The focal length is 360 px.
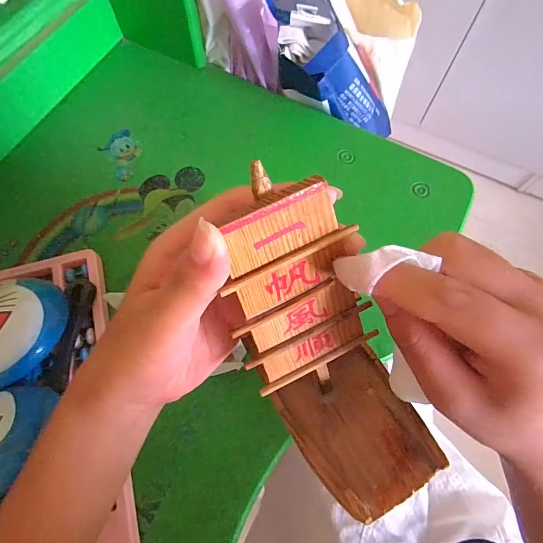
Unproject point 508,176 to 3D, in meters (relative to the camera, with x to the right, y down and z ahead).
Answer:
(0.740, -0.295, 1.132)

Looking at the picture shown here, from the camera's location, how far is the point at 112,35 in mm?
457

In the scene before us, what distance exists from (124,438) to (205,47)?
42.7 centimetres

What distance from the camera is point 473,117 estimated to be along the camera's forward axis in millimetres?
1498

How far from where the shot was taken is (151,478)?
286mm

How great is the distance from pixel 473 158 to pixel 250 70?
1091 mm

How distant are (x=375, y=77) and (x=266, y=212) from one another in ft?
1.613

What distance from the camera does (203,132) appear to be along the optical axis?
1.326 ft

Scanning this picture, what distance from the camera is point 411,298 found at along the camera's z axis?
0.418 ft

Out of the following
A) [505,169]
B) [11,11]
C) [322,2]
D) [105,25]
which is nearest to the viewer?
[11,11]

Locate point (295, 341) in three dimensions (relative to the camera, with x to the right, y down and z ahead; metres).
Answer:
(0.011, 0.032, 0.165)

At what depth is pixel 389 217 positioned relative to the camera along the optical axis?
37.9cm

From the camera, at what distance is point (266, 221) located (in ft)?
0.419

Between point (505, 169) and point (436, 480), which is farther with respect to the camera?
point (505, 169)

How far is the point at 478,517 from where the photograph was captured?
0.372m

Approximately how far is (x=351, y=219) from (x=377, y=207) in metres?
0.033

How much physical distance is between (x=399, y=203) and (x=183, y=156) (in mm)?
239

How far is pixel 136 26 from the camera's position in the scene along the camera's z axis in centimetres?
46.5

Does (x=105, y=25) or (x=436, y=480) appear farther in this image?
(x=105, y=25)

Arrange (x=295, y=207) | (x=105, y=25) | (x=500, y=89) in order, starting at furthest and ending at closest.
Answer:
(x=500, y=89), (x=105, y=25), (x=295, y=207)

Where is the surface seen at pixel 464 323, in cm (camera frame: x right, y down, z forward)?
(6.5, 1.7, 12.2)

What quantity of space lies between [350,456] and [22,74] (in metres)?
0.462

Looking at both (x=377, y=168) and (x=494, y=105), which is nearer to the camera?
(x=377, y=168)
